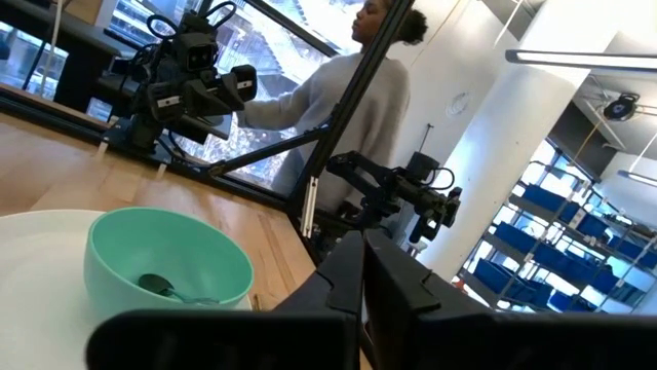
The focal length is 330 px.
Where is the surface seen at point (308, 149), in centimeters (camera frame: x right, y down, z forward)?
(-5.9, -9.9, 85.1)

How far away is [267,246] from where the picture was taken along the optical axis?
0.600m

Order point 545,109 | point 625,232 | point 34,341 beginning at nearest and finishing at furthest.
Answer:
point 34,341, point 545,109, point 625,232

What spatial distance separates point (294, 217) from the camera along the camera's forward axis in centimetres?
82.8

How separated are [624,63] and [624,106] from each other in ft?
6.445

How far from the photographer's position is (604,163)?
4285 mm

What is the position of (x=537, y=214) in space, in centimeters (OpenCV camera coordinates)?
(224.3, 28.1, 359.6)

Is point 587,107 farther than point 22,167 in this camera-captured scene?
Yes

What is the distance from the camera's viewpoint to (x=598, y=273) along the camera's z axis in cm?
371.1

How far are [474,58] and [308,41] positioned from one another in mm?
1724

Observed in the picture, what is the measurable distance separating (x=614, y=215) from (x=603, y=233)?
0.453 m

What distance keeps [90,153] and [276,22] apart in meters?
2.970

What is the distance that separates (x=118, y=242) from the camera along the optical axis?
0.312 meters

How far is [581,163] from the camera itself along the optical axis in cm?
420.2

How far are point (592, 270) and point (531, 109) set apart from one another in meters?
2.217

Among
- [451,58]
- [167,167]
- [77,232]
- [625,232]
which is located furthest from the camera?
[625,232]

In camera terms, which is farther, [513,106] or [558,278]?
[558,278]

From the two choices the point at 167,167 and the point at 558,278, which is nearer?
the point at 167,167

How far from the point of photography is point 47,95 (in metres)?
0.857

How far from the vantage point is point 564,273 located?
3.673 m

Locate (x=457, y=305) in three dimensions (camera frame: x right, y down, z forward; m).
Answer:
(0.023, 0.021, 0.060)

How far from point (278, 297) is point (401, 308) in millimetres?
427

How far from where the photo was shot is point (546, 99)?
2717 mm
